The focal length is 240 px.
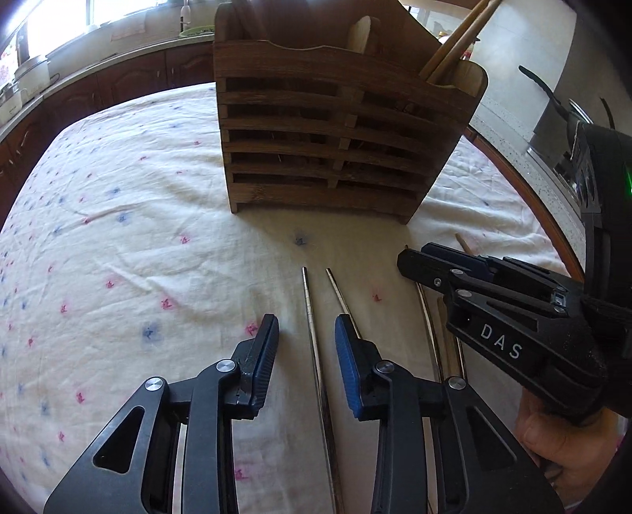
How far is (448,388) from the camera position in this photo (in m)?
0.064

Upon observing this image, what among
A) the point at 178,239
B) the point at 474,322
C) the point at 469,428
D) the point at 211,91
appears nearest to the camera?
the point at 469,428

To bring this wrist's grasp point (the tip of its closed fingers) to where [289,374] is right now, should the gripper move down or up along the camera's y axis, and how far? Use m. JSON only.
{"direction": "down", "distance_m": 0.023}

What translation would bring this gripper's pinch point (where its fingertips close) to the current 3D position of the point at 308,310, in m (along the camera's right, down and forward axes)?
(0.003, -0.007, 0.003)

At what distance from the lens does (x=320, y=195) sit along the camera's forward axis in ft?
0.526

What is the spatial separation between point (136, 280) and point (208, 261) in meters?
0.050

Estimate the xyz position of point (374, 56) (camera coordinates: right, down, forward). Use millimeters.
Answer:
(33, -95, 81)

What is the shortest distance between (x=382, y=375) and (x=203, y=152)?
225mm

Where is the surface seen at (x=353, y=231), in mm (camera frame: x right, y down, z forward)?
(35, -20, 171)

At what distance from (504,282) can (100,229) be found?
0.962 ft

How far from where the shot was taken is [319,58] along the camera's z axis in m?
0.083

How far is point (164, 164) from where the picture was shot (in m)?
0.187

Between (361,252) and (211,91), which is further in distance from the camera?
(211,91)

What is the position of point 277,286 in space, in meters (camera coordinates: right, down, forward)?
(-0.015, 0.015, 0.139)

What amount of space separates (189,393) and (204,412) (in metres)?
0.016

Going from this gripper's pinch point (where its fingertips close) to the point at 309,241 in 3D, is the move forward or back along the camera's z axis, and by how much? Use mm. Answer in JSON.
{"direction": "forward", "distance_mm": 30}

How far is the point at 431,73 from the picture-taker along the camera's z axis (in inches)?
4.26

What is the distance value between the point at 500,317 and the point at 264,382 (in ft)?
0.340

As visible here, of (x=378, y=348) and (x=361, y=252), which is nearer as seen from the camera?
(x=378, y=348)

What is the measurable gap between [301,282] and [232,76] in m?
0.119

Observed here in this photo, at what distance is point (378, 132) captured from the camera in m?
0.118

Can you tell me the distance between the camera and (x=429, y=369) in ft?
0.400

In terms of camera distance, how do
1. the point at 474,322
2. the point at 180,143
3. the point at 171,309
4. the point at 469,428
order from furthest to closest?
the point at 180,143
the point at 171,309
the point at 474,322
the point at 469,428

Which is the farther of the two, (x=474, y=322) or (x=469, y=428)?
(x=474, y=322)

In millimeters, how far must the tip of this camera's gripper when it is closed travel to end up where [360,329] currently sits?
32

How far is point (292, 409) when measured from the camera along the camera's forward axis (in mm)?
103

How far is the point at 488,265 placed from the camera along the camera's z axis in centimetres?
12.7
